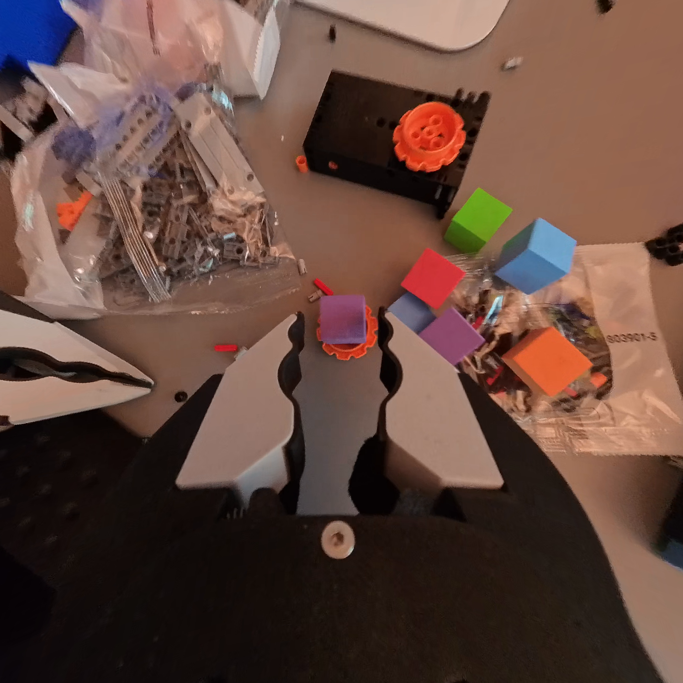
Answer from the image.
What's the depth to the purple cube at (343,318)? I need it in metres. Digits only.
0.160
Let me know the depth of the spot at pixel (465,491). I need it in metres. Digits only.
0.061
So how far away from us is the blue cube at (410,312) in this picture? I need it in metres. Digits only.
0.169
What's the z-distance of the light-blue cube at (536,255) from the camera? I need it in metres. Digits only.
0.147
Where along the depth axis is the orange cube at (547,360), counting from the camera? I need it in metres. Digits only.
0.147
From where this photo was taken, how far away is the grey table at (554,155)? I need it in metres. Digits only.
0.193
